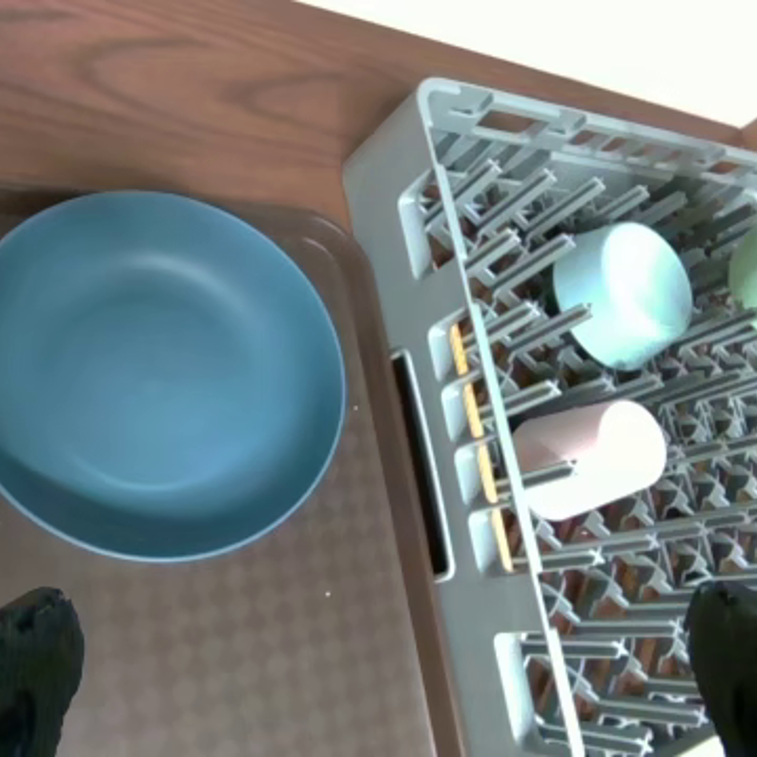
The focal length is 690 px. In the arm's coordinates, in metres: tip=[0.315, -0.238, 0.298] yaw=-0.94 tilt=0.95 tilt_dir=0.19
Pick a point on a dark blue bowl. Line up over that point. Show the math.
Dark blue bowl: at (148, 377)
Where the gripper would land: (60, 634)
Gap right in the image ~ 0.024 m
Gap up in the image ~ 0.141 m
Image right, in the arm's axes = (cos(yaw), sin(yaw)) = (cos(-0.94), sin(-0.94)) = (0.590, -0.808)
Image up, in the arm's axes = (-sin(yaw), cos(yaw)) = (0.808, 0.590)
Move = gap right * image right + gap up * image up = 0.024 * (0.590, -0.808) + 0.141 * (0.808, 0.590) = (0.128, 0.064) m
Goal = tip + move = (0.315, -0.238) + (0.128, 0.064) = (0.443, -0.174) m
Length of the move = sqrt(0.128**2 + 0.064**2) = 0.143 m
Lined up to begin with (within 0.02 m)? 0.143 >= 0.02, so no
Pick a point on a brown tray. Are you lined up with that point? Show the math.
Brown tray: at (263, 650)
Where the gripper would land: (60, 634)
Gap right in the image ~ 0.108 m
Gap up in the image ~ -0.007 m
Image right, in the arm's axes = (cos(yaw), sin(yaw)) = (cos(-0.94), sin(-0.94)) = (0.590, -0.808)
Image up, in the arm's axes = (-sin(yaw), cos(yaw)) = (0.808, 0.590)
Move = gap right * image right + gap up * image up = 0.108 * (0.590, -0.808) + (-0.007) * (0.808, 0.590) = (0.058, -0.091) m
Goal = tip + move = (0.315, -0.238) + (0.058, -0.091) = (0.373, -0.329) m
Length of the move = sqrt(0.058**2 + (-0.091)**2) = 0.108 m
Lined up (within 0.02 m)? 0.108 >= 0.02, so no
